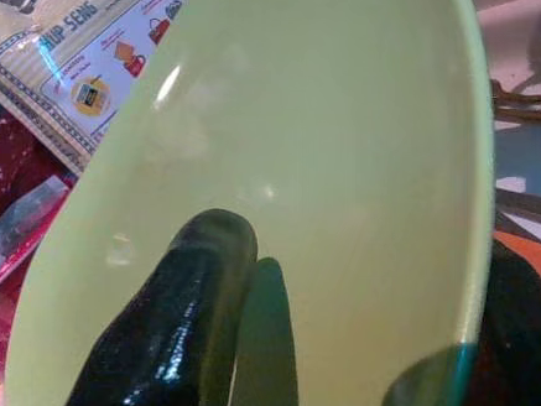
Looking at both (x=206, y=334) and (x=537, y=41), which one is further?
(x=537, y=41)

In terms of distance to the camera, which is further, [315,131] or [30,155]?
[30,155]

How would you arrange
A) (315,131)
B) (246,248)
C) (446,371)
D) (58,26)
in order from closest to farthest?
(446,371), (246,248), (315,131), (58,26)

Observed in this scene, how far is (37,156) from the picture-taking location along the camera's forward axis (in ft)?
1.27

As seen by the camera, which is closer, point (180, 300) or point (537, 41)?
point (180, 300)

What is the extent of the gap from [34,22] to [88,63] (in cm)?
4.9

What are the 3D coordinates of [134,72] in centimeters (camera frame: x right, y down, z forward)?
(-9.5, -9.1, 35.0)

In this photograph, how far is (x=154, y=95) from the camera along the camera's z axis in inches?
8.91

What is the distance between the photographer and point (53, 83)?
0.33 m

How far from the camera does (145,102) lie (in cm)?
23.1

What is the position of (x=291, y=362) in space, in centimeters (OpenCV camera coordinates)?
(0.4, 3.3, 10.3)

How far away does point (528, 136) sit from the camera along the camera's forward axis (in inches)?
8.63

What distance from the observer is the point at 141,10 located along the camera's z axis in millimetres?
351

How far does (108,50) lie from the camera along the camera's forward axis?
341 mm

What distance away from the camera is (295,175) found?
13.2cm

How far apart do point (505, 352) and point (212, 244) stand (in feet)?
0.15

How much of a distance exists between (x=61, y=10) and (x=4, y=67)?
5.4cm

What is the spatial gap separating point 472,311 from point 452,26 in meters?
0.04

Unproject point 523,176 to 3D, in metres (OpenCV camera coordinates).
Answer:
(0.105, -0.011, 0.203)

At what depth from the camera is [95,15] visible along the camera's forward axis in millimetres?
335

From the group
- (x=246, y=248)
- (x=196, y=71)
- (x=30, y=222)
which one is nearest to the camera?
(x=246, y=248)

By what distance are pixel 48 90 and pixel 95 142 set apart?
43 millimetres
